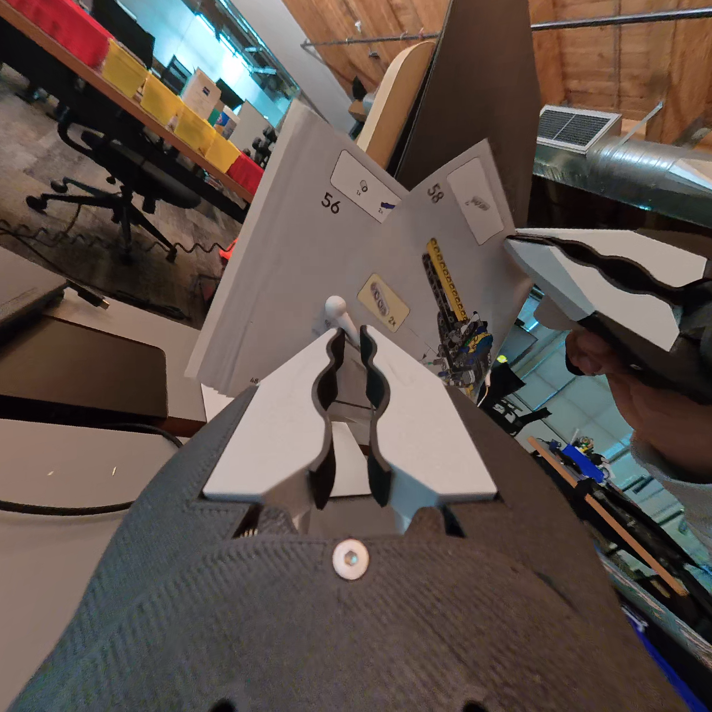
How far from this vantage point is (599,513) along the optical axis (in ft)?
4.37

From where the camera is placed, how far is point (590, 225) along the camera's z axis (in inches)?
162.83

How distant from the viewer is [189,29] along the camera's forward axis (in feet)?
15.15

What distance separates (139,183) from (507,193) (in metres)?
2.00

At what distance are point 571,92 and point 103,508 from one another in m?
4.69

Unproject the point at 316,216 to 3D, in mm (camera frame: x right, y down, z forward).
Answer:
(-18, -64, 137)

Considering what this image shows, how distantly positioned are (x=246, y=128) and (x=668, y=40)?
9.472 ft

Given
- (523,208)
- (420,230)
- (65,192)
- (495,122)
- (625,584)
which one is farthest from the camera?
(65,192)

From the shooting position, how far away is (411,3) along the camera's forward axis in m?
3.52

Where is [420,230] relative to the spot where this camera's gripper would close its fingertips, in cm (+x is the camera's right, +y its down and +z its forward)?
(3.6, -5.6, 1.5)

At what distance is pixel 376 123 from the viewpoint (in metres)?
0.15

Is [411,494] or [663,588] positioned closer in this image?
[411,494]

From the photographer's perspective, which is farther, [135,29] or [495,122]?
[135,29]

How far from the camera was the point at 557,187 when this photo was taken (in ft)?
13.07

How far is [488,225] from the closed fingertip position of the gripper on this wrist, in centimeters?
10.9

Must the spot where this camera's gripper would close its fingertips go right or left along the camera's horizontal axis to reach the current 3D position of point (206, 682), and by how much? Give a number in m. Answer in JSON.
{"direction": "left", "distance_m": 0.019}

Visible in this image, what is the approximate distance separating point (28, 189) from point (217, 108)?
107.3 cm

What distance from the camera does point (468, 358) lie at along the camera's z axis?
0.725 feet

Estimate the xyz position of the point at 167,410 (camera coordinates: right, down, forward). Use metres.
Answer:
(-0.169, 0.049, 0.268)

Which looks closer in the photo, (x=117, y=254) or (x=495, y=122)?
(x=495, y=122)

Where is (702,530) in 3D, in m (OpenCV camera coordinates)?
(0.282, 0.142, 0.243)

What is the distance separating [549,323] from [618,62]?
4.00m

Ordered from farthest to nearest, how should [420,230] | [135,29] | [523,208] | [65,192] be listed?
[65,192] → [135,29] → [523,208] → [420,230]

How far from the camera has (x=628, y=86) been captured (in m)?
2.64

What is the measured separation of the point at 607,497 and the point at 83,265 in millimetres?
2710

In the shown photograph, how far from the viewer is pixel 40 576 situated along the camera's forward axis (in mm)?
147

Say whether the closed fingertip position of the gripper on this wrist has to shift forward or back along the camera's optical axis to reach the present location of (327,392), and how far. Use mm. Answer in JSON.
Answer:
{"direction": "back", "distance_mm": 51}
